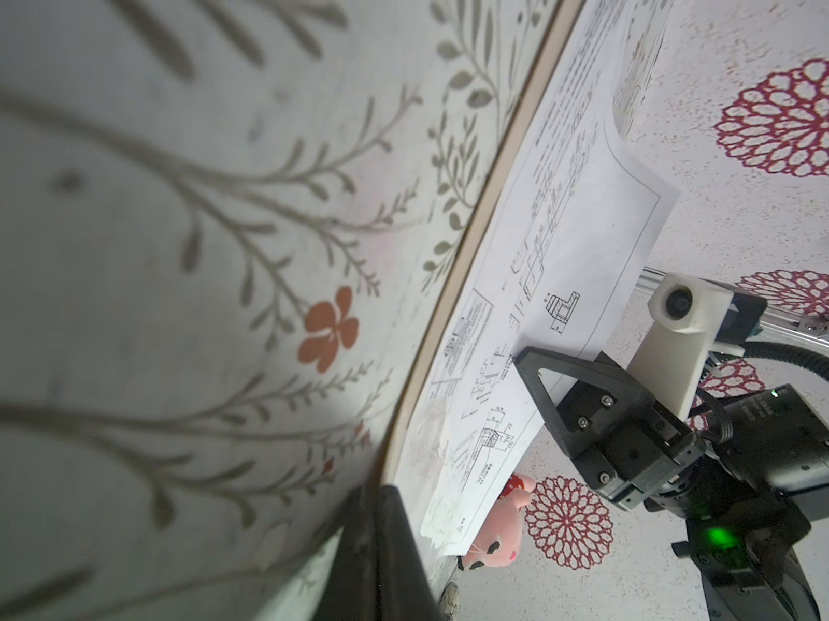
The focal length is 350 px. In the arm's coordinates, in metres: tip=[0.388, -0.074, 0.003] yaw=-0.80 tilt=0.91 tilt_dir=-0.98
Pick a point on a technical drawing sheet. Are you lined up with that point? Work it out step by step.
Technical drawing sheet: at (582, 210)
Spot straight below the gripper: (368, 501)
Offset right in the picture ~ 0.163 m
Offset up in the picture ~ 0.033 m
Picture right, in the arm's axes = (cos(yaw), sin(yaw)) = (cos(-0.80), sin(-0.80)) = (0.697, -0.717)
Picture up, in the arm's axes = (-sin(yaw), cos(yaw)) = (0.717, 0.697)
Move = offset right * picture right + offset up * picture up = 0.163 * (0.697, -0.717) + 0.033 * (0.717, 0.697) = (0.137, -0.094) m
New position = tip + move = (0.388, -0.074) + (0.137, -0.094) = (0.525, -0.168) m
Length of the move = sqrt(0.137**2 + (-0.094)**2) = 0.166 m
Lined up (within 0.02 m)? 0.166 >= 0.02, so no
